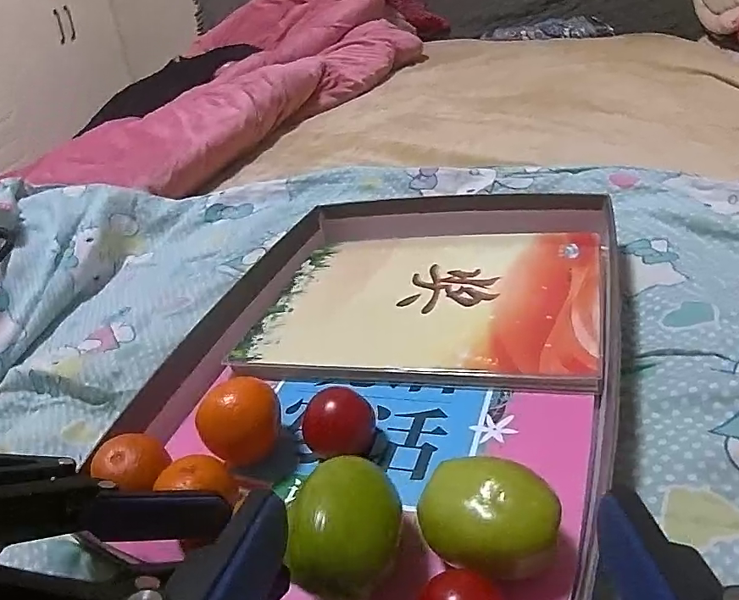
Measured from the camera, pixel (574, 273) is 283 mm away.
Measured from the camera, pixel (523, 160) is 495 mm away.
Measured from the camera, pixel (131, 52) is 2462 mm away.
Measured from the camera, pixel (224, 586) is 80 mm away.
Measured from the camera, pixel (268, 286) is 349 mm away.
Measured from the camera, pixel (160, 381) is 269 mm away.
